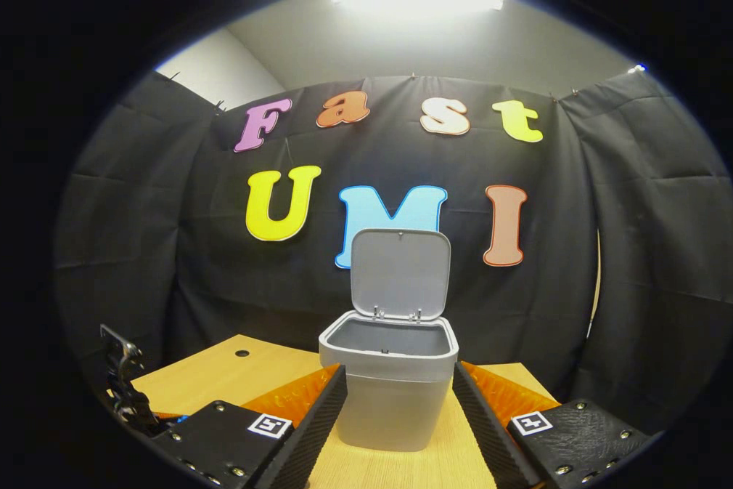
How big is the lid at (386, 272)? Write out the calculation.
Actual size ≈ 19.1 cm
Endpoints: (350, 271), (448, 276)
Size in pixels = √((448 − 350)² + (276 − 271)²) = 98 px
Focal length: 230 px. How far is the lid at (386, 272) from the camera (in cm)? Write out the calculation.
Distance = focal length × actual size ÷ size in pixels = 230 × 19.1 ÷ 98 = 44.8 cm
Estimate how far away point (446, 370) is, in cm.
27.8
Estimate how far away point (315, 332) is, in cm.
75.5
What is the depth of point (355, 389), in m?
0.29
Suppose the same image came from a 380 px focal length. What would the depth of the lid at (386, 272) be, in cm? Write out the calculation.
Distance = focal length × actual size ÷ size in pixels = 380 × 19.1 ÷ 98 = 74.1 cm
